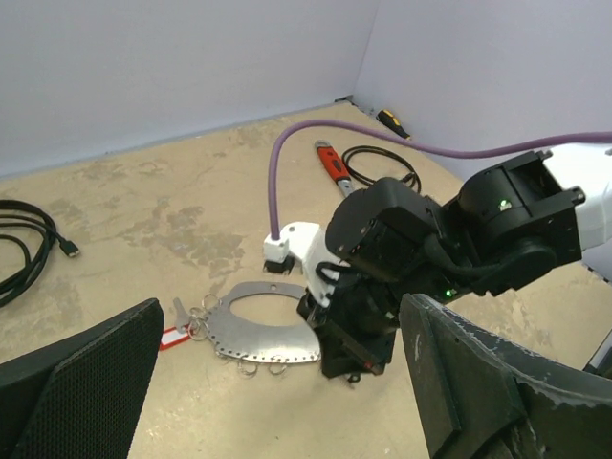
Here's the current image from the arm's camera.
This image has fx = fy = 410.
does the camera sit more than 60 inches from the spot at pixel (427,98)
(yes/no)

No.

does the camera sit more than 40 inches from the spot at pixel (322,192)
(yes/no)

No.

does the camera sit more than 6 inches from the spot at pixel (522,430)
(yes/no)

No.

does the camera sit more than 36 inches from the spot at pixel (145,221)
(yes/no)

No.

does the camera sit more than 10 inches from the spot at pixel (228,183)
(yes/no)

Yes.

